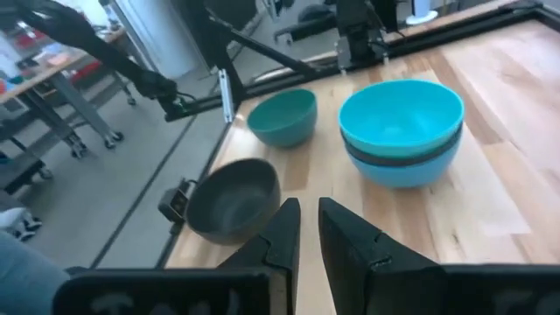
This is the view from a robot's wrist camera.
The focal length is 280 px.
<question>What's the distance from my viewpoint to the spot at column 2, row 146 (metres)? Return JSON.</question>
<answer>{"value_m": 3.11}</answer>
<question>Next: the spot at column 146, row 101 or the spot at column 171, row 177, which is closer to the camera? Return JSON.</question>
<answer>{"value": "spot at column 171, row 177"}</answer>
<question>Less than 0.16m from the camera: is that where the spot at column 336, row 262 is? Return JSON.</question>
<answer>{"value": true}</answer>
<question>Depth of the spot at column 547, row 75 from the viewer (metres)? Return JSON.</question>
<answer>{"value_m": 0.47}</answer>
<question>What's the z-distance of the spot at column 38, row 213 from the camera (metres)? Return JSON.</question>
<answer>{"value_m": 2.71}</answer>
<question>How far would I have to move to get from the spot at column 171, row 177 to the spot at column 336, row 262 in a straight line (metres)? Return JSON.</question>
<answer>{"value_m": 2.44}</answer>
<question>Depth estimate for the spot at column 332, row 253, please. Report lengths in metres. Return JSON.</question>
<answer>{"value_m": 0.09}</answer>
